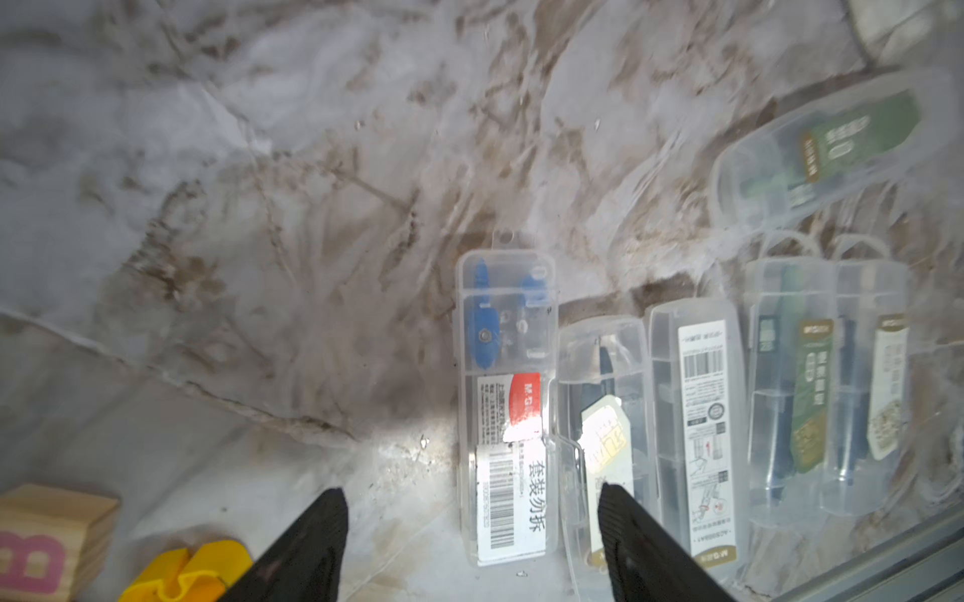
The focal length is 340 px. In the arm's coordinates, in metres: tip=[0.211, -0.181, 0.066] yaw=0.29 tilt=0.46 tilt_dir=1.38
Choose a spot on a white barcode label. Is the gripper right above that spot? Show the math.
White barcode label: at (510, 465)
Going straight down, the gripper lands at: (448, 424)
Offset right in the picture: about 0.023 m
Offset up in the picture: about -0.012 m
Picture right, in the arm's axes = (cos(yaw), sin(yaw)) = (cos(0.29), sin(0.29)) = (0.958, 0.286)
Picture up, in the arm's axes = (-sin(yaw), cos(yaw)) = (-0.286, 0.958)
Move = offset right * picture right + offset up * picture up = 0.023 * (0.958, 0.286) + (-0.012) * (-0.286, 0.958) = (0.025, -0.005) m
New position = tip + move = (0.211, -0.181) + (0.025, -0.005) = (0.236, -0.186) m
Distance to move = sqrt(0.025^2 + (-0.005)^2) = 0.025 m
Lined up (within 0.02 m)? 0.025 >= 0.02, so no
